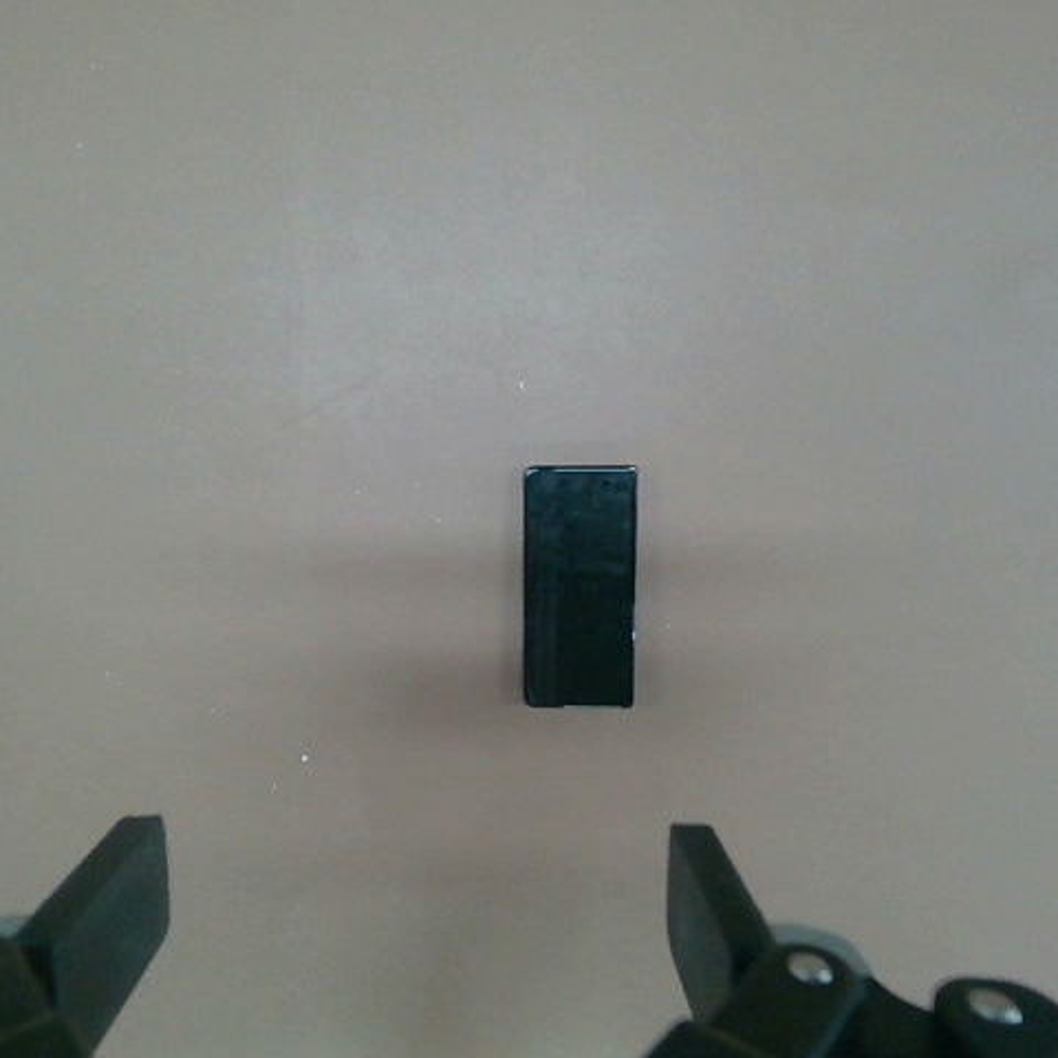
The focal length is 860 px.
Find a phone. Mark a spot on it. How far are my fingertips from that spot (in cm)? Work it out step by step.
Where the fingertips would meet: pixel (425, 843), depth: about 16.4 cm
Phone: pixel (578, 587), depth: about 54.3 cm
Forward = object depth - fingertip depth = 54.3 - 16.4 = 37.9 cm
Right of the fingertips: about 7.2 cm
Down from the fingertips: about -2.5 cm
Total distance = sqrt(forward^2 + right^2 + down^2) = sqrt(37.9^2 + 7.2^2 + (-2.5)^2) = 38.7 cm
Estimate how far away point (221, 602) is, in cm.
55.4
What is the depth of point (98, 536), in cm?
54.8
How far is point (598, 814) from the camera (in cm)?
57.3
